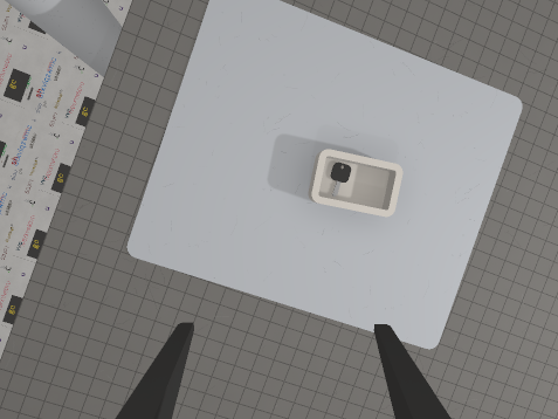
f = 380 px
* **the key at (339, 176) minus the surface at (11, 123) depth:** -629 millimetres
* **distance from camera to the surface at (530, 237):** 474 millimetres
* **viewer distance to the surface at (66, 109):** 1078 millimetres
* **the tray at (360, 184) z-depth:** 444 millimetres
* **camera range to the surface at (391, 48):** 441 millimetres
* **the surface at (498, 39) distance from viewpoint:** 454 millimetres
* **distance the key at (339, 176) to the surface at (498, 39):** 258 millimetres
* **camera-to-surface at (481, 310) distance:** 473 millimetres
